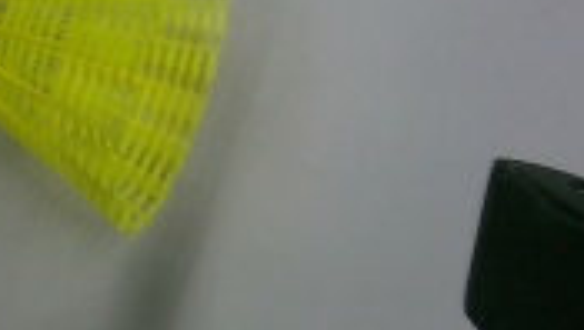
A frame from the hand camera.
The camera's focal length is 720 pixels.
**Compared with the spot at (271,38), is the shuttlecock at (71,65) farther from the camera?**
no

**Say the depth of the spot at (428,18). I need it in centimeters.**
about 19.5 centimeters

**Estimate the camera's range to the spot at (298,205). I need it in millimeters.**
about 182 millimeters

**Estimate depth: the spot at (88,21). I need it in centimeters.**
about 14.6 centimeters

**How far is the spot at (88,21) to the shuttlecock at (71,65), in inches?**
about 0.4 inches

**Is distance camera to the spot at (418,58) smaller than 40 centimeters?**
yes

